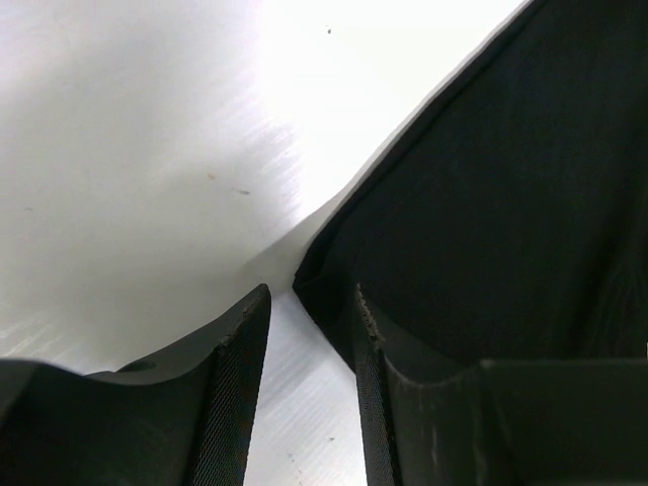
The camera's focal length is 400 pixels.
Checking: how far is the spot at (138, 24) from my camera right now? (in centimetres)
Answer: About 11.2 cm.
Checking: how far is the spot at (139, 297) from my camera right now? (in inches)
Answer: Roughly 5.1 in.
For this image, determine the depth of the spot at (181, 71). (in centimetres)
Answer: 12.1 cm from the camera.
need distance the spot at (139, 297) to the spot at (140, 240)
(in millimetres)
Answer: Somewhere around 19 mm.
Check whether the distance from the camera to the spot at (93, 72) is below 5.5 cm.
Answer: No
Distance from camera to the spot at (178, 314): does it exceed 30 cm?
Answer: No
